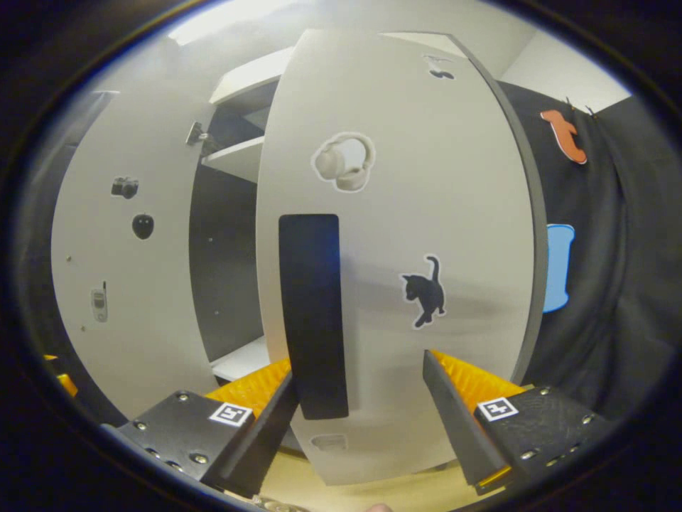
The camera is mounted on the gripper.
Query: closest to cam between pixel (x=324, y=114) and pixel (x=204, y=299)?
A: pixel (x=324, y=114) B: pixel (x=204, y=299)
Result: A: pixel (x=324, y=114)
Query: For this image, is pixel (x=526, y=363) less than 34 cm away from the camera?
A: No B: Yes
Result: B: Yes
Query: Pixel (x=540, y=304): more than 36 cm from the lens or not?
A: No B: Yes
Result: A: No
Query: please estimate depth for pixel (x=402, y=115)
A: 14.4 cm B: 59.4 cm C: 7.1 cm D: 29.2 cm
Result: A: 14.4 cm
